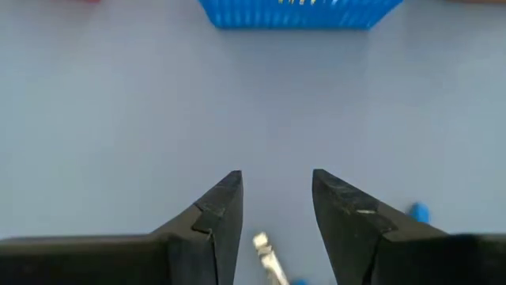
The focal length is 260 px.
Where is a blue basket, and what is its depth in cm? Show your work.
Location: (271, 14)
Edges: (207, 14), (385, 14)
Size in pixels = 385 - 207 = 178 px
Actual size ~ 11.9 cm
Depth = focal length * actual size / size in pixels = 260 * 11.9 / 178 = 17.4 cm
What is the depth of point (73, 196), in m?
0.17
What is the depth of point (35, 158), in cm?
17.5
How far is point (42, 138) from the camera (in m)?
0.18
